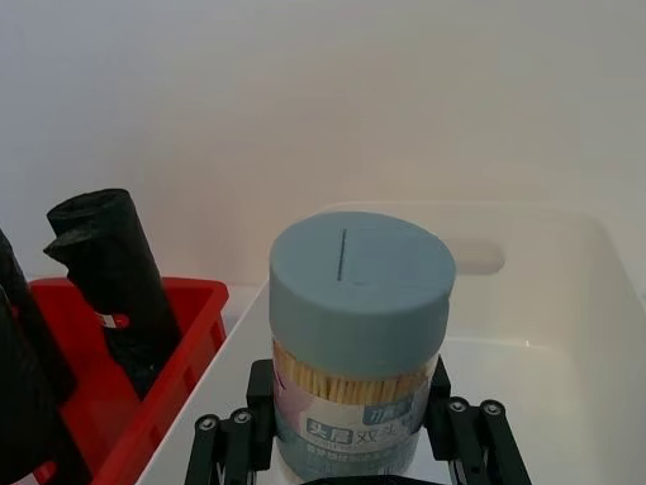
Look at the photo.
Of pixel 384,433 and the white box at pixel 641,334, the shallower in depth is pixel 384,433.
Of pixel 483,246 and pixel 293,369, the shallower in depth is pixel 293,369.
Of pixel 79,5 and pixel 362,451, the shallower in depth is pixel 362,451.
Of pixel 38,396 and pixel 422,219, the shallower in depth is pixel 38,396.
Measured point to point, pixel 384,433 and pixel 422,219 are two hundred forty-six millimetres apart.
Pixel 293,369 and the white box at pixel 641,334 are one hundred eighty-eight millimetres apart.
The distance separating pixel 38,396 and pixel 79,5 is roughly three hundred three millimetres.
